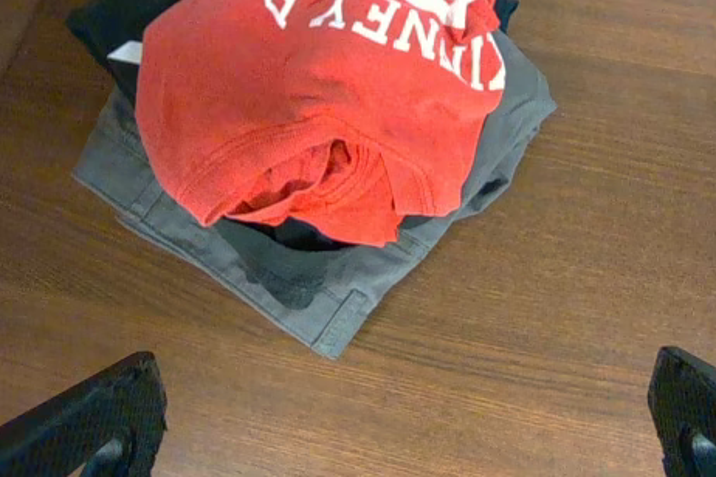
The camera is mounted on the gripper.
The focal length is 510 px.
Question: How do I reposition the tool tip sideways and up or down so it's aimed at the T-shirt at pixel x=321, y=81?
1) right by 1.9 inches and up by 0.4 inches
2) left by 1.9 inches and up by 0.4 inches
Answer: 2

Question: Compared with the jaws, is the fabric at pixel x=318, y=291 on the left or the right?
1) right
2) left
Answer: 2

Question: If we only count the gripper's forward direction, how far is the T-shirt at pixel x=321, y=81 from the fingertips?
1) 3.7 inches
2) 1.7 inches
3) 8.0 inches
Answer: 3

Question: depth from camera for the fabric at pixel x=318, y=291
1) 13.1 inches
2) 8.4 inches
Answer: 1

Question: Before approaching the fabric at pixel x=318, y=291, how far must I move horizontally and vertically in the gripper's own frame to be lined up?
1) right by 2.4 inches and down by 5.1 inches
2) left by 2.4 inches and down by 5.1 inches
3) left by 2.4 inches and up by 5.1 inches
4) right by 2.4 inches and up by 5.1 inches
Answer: 2

